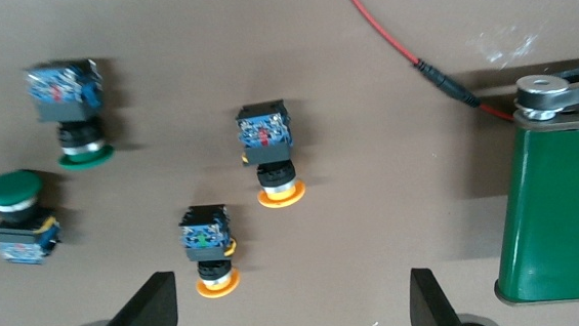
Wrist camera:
> Robot, is the green button at pixel (13, 188) under 0.2 metres from your finger tips? Answer yes or no.
No
